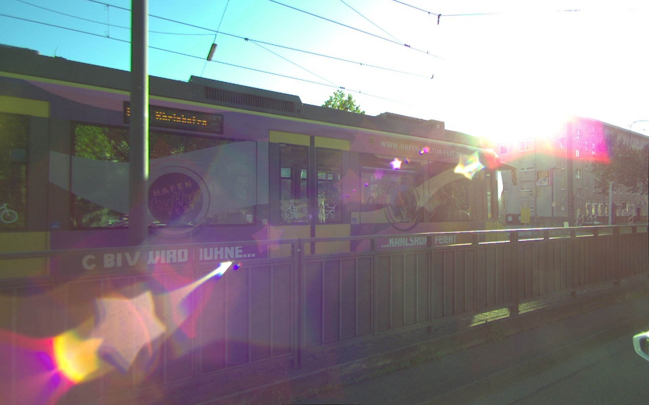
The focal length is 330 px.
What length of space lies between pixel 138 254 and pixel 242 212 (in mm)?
1431

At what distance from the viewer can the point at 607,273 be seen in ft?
17.5

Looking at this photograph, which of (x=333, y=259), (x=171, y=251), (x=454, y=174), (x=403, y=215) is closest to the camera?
(x=171, y=251)

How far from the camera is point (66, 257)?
389cm

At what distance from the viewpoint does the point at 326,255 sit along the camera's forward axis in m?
5.71

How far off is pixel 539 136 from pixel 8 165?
5397cm

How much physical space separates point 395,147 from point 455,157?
180cm

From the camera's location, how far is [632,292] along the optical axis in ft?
17.8

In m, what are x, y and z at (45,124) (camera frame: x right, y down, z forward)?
(-3.22, -0.89, 3.80)

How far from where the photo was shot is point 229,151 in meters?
4.90

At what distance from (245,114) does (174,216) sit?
1.76 m

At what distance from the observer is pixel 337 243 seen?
229 inches

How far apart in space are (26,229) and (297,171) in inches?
136

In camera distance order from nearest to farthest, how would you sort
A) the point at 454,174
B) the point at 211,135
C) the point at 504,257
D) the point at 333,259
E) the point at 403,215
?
1. the point at 504,257
2. the point at 211,135
3. the point at 333,259
4. the point at 403,215
5. the point at 454,174

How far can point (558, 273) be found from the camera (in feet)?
15.0

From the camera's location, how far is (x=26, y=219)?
12.2 feet

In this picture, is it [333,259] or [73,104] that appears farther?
[333,259]

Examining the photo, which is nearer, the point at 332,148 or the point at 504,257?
the point at 504,257

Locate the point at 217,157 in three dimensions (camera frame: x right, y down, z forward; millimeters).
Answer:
(-1583, -659, 4825)

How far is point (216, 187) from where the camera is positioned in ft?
15.7

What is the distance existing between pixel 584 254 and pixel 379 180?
132 inches

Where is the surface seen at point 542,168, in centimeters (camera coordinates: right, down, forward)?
(2928, -482, 4531)

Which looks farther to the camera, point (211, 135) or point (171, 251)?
point (211, 135)
